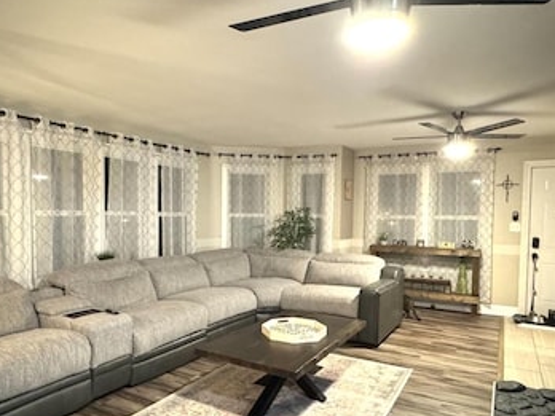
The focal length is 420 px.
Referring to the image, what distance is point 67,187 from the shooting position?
4121mm

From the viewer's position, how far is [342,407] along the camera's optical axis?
9.70 feet

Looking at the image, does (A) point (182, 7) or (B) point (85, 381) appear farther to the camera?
(B) point (85, 381)

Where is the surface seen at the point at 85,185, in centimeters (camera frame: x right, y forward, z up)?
(-204, 431, 23)

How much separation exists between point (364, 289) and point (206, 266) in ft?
6.29

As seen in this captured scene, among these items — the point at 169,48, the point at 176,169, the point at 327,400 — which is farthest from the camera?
the point at 176,169

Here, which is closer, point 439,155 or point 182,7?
point 182,7

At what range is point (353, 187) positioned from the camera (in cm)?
673

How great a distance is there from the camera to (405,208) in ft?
21.3

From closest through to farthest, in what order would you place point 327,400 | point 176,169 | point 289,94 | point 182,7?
1. point 182,7
2. point 327,400
3. point 289,94
4. point 176,169

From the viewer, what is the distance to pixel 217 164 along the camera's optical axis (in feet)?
20.6

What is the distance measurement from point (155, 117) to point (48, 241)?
1.62 metres

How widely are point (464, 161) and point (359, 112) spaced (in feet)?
8.55

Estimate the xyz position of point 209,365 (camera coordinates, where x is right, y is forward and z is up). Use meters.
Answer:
(-0.63, 3.70, -1.44)

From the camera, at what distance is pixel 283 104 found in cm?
392

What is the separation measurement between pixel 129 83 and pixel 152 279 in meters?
2.01

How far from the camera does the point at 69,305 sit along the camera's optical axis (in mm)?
3210

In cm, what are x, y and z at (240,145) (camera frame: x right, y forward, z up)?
(-58, 627, 91)

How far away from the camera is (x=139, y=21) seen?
2.19m

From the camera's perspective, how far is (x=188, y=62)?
9.19 feet

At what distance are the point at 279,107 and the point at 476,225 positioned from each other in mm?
3653

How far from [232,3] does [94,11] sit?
2.27 feet
